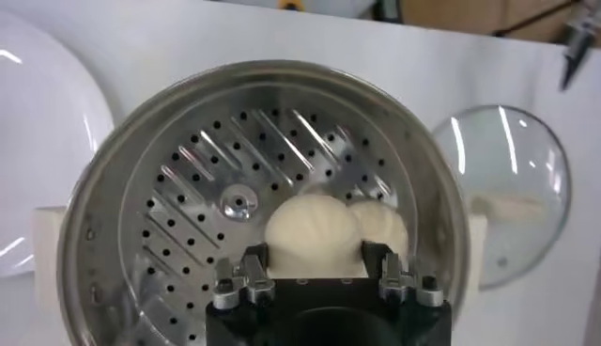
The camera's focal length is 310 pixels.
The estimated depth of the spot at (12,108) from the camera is 37 cm.
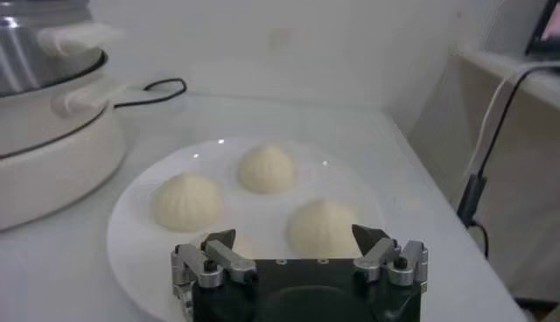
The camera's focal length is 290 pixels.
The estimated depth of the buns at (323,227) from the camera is 31 cm.
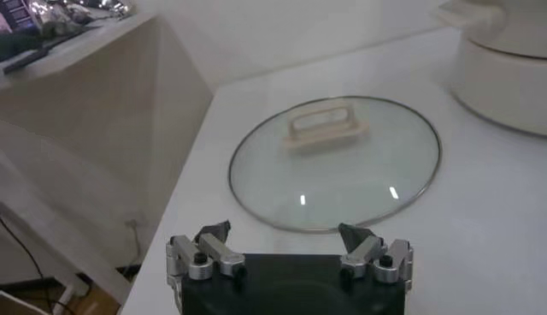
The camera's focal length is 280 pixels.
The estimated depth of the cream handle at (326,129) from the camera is 37 cm.
